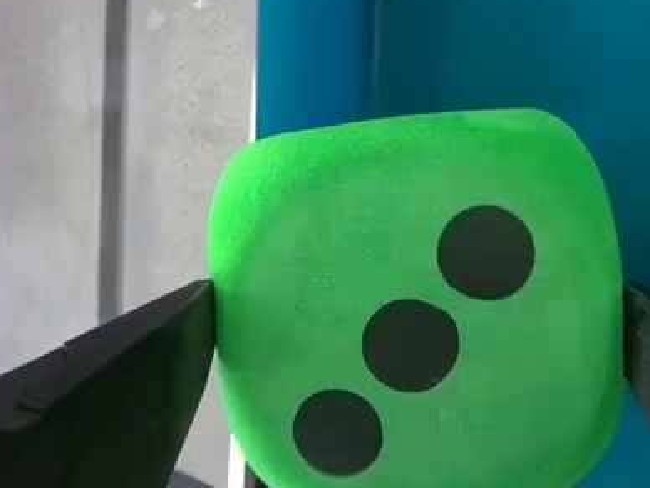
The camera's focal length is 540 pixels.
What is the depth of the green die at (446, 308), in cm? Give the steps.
Real span ≈ 7.4 cm
Edge pixels: (219, 319), (619, 300)
Span in pixels = √((619 - 219)² + (319 - 300)²) = 400 px
Distance from the camera = focal length × real span / span in pixels = 540 × 7.4 / 400 = 10.0 cm
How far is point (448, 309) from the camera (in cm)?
9.8
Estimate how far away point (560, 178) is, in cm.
9.7
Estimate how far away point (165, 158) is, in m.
1.41
